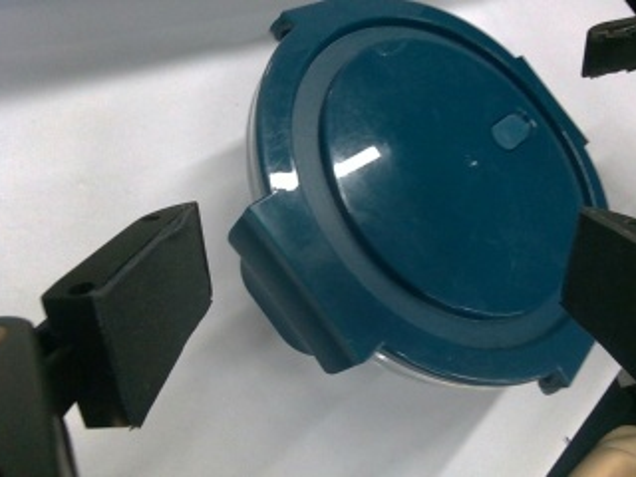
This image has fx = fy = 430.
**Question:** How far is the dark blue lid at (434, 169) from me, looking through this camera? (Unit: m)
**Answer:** Looks like 0.139 m.

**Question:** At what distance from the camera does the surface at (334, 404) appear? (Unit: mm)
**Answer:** I'd estimate 170 mm.

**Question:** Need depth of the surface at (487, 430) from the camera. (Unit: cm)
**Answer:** I'd estimate 19.0 cm.

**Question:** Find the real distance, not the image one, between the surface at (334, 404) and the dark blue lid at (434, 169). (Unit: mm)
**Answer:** Looks like 98 mm.

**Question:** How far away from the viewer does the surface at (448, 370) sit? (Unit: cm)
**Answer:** About 11.5 cm.

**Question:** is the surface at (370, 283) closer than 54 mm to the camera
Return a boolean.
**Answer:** false

